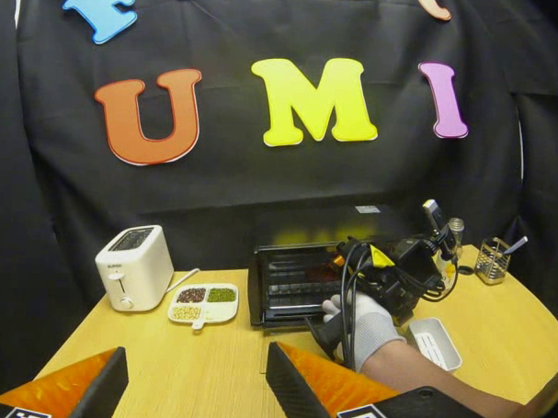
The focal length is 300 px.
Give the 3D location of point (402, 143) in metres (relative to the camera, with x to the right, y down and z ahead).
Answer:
(0.377, -0.218, 0.806)

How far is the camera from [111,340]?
1.447 ft

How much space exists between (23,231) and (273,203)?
0.698 metres

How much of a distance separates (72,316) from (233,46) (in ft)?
3.412

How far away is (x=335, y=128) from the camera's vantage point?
776mm

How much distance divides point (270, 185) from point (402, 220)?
0.366 metres

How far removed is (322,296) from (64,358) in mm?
516

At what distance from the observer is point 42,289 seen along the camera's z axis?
602 millimetres

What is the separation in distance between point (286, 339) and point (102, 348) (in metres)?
0.346

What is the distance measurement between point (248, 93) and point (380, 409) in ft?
2.546

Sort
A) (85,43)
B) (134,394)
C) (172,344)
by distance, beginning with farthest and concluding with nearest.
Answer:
(85,43) > (172,344) > (134,394)

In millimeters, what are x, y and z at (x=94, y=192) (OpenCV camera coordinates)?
(-500, -60, 689)

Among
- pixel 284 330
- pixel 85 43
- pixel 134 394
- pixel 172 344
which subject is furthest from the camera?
pixel 85 43

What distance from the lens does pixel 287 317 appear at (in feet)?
1.658

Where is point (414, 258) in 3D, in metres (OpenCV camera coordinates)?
(0.186, 0.069, 0.362)

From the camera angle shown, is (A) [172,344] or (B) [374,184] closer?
(A) [172,344]

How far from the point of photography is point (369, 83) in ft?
2.474

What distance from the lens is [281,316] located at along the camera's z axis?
50.6cm

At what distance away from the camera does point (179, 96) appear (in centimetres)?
68.8

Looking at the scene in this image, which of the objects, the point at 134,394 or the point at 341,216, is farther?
the point at 341,216

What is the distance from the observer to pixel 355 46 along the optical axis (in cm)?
72.1

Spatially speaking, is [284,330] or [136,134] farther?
[136,134]

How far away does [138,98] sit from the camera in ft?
2.197
